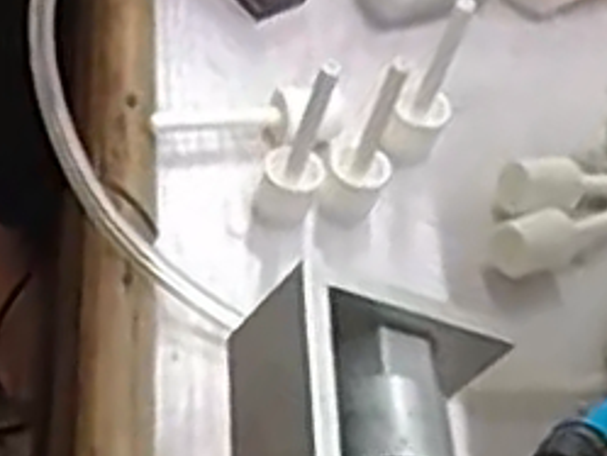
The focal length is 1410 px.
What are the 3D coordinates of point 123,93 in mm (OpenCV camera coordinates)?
(-61, -45, 475)

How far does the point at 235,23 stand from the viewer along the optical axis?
1.727 feet

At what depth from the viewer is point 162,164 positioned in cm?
48.0

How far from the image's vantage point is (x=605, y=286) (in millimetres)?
476

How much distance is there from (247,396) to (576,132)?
0.758ft

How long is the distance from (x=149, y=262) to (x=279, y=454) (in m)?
0.125

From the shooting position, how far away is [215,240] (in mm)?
466

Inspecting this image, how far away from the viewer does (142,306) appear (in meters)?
0.428

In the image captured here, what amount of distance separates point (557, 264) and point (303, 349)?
0.181 metres

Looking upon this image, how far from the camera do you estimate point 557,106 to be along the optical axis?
53.4cm

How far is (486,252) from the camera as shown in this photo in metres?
0.475

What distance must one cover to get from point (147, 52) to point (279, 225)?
8.0 centimetres

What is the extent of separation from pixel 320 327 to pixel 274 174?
134 mm

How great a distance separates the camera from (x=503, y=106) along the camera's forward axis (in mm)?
540

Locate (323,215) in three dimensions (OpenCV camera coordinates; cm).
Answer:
(0.6, -0.4, 47.6)

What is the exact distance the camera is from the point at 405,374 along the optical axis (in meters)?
0.339

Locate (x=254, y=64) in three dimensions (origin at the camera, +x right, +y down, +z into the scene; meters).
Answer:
(-0.018, -0.058, 0.512)
